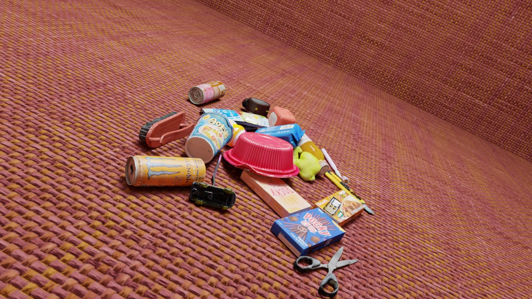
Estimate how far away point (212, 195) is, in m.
0.734
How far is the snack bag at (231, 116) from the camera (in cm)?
112.4
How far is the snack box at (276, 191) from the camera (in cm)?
87.3
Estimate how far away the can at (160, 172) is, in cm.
74.3
